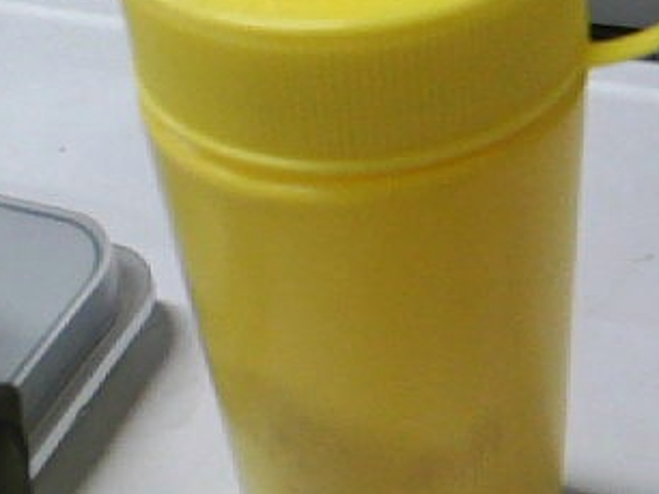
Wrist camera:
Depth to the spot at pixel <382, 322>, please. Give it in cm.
13.8

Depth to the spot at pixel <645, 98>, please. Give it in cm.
36.1

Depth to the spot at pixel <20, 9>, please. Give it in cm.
45.1

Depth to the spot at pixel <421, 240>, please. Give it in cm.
13.0

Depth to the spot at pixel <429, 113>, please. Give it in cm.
11.8

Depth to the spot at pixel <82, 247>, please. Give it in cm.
28.2

